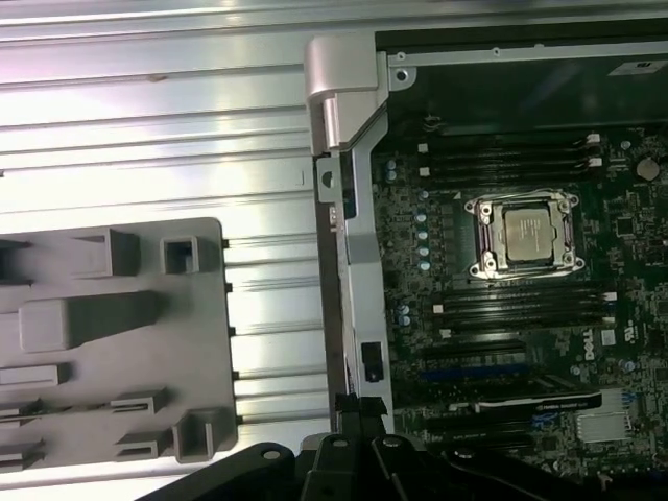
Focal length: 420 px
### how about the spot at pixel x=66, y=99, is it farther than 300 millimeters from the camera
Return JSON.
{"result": true}

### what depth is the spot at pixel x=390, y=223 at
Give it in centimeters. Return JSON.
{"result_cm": 35.9}

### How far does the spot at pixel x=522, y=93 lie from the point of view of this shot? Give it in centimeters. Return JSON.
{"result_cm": 27.4}

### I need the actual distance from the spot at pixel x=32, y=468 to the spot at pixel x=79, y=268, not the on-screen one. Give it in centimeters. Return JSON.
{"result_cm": 17.8}

